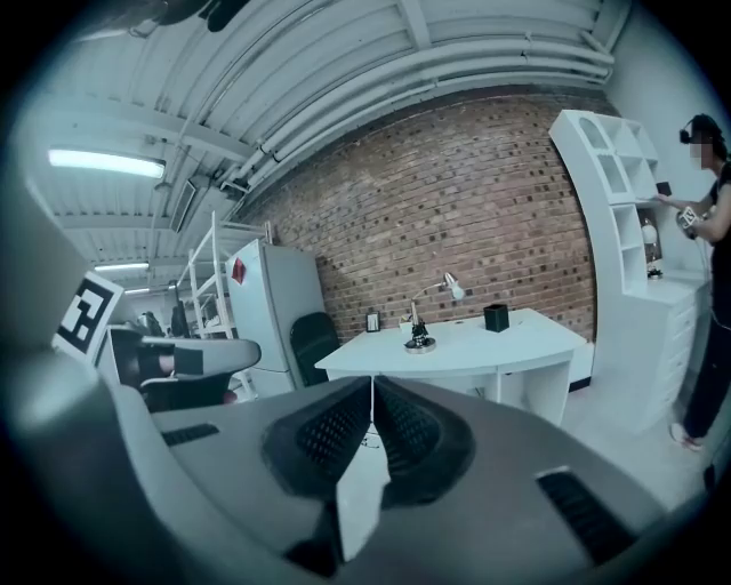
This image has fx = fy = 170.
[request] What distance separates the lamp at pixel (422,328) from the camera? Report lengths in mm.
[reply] 771 mm
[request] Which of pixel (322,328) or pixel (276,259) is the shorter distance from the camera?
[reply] pixel (276,259)
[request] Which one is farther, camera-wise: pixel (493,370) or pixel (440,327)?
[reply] pixel (440,327)
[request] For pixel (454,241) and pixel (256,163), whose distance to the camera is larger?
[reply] pixel (256,163)
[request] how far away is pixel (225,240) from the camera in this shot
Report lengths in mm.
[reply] 1384 mm
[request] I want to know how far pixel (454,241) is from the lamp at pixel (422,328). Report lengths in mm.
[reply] 669 mm
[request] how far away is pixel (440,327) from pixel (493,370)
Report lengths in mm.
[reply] 533 mm
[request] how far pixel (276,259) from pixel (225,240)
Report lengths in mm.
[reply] 927 mm
